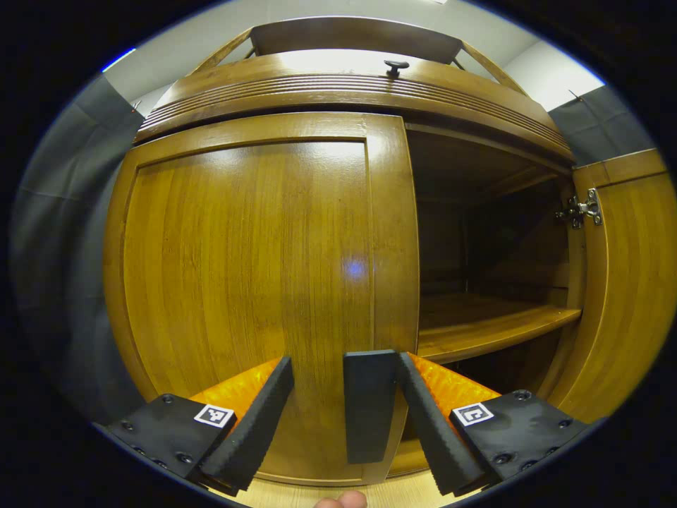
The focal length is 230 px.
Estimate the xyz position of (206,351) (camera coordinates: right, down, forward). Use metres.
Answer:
(-0.102, 0.084, 0.136)

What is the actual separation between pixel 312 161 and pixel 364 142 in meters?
0.046

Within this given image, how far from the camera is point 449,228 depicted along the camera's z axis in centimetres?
50.7

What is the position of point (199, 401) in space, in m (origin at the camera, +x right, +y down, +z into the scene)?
(-0.067, 0.080, 0.070)

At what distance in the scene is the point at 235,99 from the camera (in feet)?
0.514

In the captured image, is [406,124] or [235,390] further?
[406,124]

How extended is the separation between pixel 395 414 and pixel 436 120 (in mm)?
300

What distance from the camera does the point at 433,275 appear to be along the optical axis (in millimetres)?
507

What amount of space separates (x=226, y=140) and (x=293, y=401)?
9.63 inches

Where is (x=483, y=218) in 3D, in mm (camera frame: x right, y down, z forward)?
(325, -92, 427)

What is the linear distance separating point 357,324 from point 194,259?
128 millimetres

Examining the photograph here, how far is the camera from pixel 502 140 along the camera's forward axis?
0.172m

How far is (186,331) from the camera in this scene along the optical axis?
0.136 meters

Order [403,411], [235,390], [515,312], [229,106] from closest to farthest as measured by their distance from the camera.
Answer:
[235,390], [403,411], [229,106], [515,312]

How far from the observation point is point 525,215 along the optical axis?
29.0cm

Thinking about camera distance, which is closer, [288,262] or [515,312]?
[288,262]

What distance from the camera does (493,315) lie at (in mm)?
238

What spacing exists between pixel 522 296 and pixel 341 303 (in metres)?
0.365

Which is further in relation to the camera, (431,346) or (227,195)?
(431,346)

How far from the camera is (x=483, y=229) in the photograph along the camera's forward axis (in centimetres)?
43.0

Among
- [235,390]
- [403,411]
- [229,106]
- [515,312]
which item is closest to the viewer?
[235,390]

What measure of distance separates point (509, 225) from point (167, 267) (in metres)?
0.506

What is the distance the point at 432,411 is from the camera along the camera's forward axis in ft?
0.225
